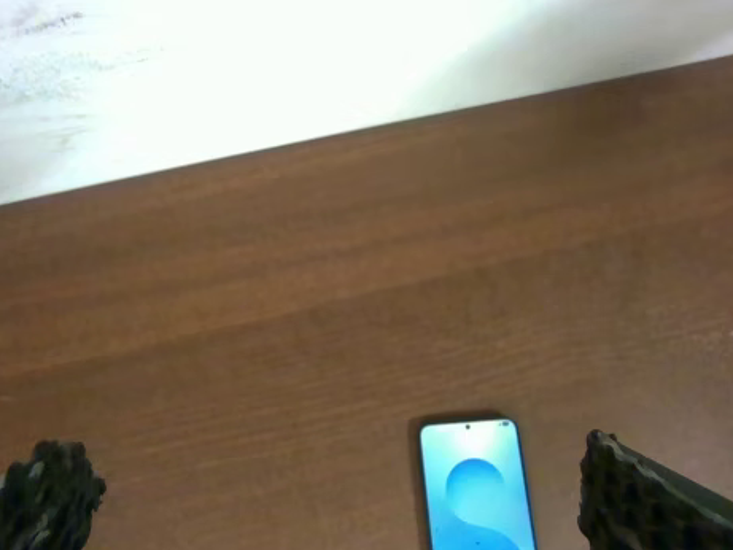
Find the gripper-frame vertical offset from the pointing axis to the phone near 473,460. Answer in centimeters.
Down: 20.9 cm

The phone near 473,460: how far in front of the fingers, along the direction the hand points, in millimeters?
Approx. 214 mm

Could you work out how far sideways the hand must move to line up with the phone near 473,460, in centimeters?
Right: 9.7 cm

